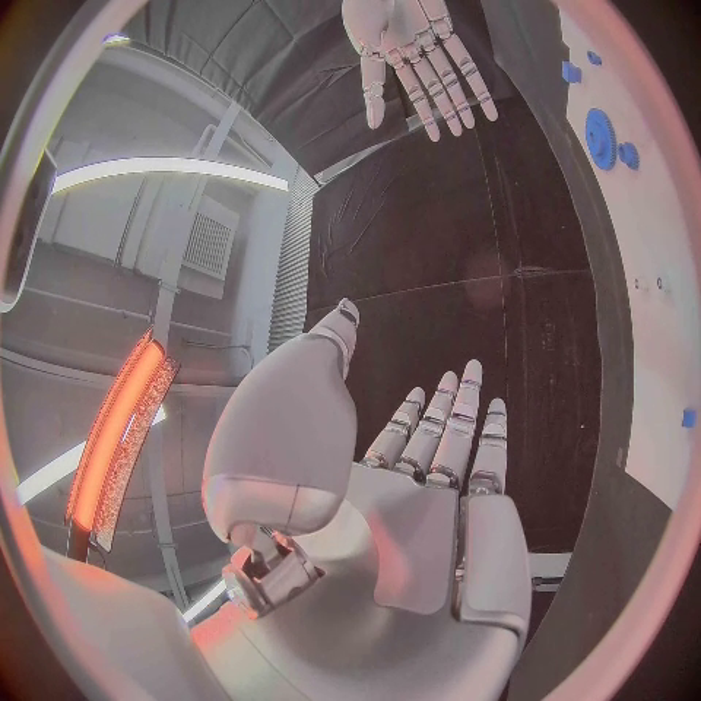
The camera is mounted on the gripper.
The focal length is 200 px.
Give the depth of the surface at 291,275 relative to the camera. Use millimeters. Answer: About 1473 mm from the camera.
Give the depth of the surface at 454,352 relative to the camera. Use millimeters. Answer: About 640 mm from the camera.
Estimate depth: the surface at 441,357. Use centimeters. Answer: Roughly 66.7 cm.
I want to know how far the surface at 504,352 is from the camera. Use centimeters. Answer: Around 53.8 cm.
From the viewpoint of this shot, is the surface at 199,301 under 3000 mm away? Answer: yes
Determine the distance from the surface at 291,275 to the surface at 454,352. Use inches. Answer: Somewhere around 50.5 in.
